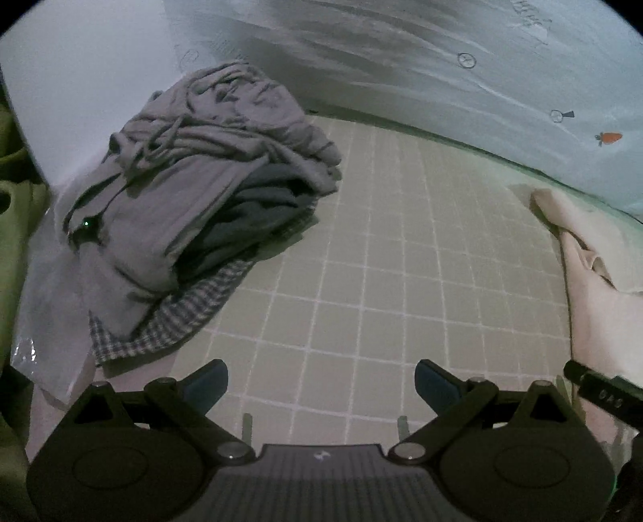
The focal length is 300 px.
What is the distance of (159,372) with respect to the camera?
0.207 m

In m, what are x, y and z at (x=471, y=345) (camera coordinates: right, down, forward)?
(0.132, 0.046, 0.237)

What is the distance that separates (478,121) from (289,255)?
425mm

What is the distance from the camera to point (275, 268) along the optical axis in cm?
27.6

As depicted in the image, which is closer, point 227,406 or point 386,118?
point 227,406

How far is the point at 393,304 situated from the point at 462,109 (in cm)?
39.9

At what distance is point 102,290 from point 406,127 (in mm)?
546

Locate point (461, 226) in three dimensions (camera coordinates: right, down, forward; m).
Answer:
(0.173, -0.082, 0.333)

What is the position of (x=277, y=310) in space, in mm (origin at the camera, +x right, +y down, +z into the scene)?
(-36, 15, 248)

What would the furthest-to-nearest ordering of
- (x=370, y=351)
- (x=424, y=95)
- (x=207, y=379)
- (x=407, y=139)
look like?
(x=407, y=139) → (x=424, y=95) → (x=370, y=351) → (x=207, y=379)

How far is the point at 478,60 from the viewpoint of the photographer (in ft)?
1.013

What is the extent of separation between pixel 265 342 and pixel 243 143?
7.45 inches

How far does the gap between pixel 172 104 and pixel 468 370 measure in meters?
0.405

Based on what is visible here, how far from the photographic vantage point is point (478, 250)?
0.310 meters

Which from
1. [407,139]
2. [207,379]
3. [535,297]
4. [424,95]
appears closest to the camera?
[207,379]

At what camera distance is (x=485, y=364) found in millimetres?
226

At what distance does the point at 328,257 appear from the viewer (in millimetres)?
287

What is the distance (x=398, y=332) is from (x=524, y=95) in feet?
1.502

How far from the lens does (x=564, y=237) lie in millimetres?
346

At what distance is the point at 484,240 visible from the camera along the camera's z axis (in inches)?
12.67

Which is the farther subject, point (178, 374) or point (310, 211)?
point (310, 211)

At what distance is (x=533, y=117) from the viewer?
0.355 meters

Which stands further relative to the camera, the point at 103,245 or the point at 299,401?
the point at 103,245
